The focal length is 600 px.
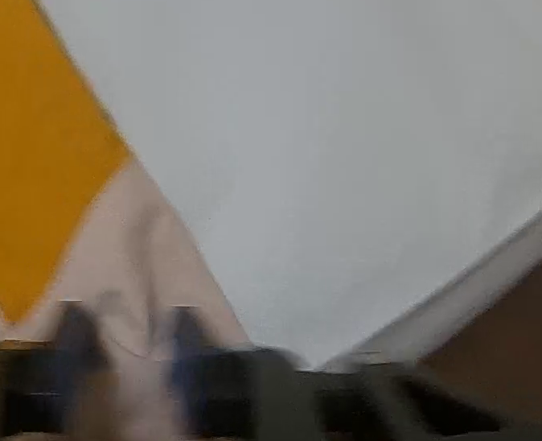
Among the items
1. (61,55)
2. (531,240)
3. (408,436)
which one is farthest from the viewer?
(531,240)

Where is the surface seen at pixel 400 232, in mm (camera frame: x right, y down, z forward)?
(44, 4, 198)

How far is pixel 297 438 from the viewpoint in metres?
0.07

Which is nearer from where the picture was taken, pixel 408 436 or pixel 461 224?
pixel 408 436

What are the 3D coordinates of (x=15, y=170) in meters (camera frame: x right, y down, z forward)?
(-0.074, -0.014, 0.164)

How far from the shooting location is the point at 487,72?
232 mm

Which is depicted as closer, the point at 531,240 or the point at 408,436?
the point at 408,436

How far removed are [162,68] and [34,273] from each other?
0.304 ft

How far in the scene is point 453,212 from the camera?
0.20 meters

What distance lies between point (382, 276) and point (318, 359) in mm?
34

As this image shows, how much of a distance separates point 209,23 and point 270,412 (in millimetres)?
175

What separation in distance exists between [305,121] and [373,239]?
48mm

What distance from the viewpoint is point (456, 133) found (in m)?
0.22

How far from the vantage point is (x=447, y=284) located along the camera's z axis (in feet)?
0.64

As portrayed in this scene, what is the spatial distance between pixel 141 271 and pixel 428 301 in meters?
0.09

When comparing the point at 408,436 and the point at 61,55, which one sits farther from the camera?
the point at 61,55

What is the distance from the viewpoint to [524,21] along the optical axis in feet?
0.82

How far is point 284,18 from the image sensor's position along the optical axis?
226 millimetres

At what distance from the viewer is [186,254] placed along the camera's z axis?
6.64 inches

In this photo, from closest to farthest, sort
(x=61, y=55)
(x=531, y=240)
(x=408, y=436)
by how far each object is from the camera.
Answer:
(x=408, y=436), (x=61, y=55), (x=531, y=240)

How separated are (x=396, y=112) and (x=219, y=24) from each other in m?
0.07

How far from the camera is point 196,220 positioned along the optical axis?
18.7cm

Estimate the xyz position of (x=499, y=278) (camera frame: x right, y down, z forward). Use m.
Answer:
(0.084, 0.022, 0.207)
